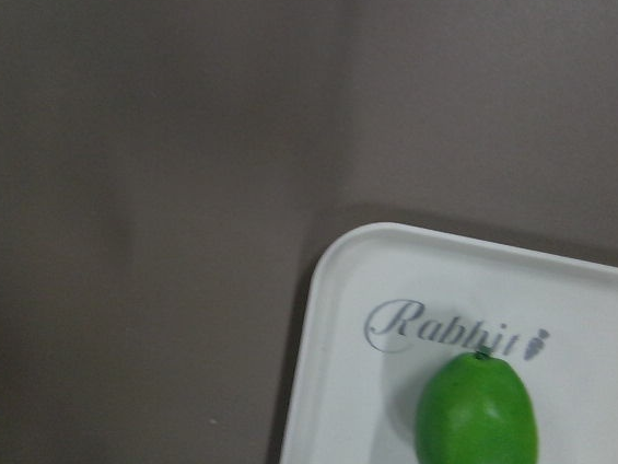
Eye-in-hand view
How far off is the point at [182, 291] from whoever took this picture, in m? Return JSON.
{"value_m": 0.249}
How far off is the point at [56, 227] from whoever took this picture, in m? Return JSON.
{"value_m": 0.244}
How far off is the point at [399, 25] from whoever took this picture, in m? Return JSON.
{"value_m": 0.235}
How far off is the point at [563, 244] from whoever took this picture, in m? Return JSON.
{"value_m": 0.248}
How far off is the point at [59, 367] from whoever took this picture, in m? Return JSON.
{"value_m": 0.253}
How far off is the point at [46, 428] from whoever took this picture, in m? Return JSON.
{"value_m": 0.256}
